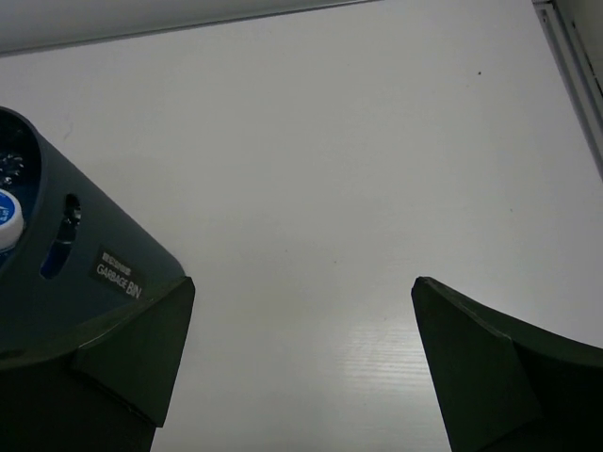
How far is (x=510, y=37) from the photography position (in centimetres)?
53.3

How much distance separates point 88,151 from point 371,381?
0.52 m

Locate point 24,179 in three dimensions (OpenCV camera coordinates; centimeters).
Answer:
(-22.4, -4.0, 28.9)

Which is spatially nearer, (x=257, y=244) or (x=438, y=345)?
(x=438, y=345)

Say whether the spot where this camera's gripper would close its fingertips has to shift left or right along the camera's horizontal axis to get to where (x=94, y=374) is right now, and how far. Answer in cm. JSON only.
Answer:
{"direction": "left", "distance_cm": 4.3}

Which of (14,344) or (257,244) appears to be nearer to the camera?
(14,344)

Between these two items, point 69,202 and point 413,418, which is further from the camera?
point 413,418

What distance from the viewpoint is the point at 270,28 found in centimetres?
61.6

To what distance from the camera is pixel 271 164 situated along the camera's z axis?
0.50m

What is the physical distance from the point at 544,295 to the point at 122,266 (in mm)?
408

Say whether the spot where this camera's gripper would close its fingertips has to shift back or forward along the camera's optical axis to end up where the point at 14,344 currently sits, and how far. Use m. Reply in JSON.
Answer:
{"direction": "forward", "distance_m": 0.079}

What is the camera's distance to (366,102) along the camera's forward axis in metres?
0.52

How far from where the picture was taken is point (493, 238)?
16.25 inches

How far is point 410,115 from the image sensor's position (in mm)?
501

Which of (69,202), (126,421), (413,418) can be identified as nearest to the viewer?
(126,421)

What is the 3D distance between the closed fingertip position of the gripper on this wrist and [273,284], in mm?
286

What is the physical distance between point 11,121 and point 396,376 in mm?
400

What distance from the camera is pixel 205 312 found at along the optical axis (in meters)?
0.43

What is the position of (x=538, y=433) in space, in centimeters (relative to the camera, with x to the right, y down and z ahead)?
(4.5, 4.0, 7.2)

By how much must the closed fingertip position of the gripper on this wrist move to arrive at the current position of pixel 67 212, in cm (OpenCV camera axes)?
(-16.6, -3.4, 10.8)

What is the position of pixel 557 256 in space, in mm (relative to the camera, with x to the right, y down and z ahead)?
(267, 28, 394)

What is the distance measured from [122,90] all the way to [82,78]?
0.10 metres

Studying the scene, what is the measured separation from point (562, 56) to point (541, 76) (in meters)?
0.05

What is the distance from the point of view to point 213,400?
38.6 cm

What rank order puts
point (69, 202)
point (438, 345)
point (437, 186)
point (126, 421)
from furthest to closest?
point (437, 186)
point (69, 202)
point (438, 345)
point (126, 421)

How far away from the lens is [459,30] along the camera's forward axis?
21.75 inches

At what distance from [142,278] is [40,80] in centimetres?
54.4
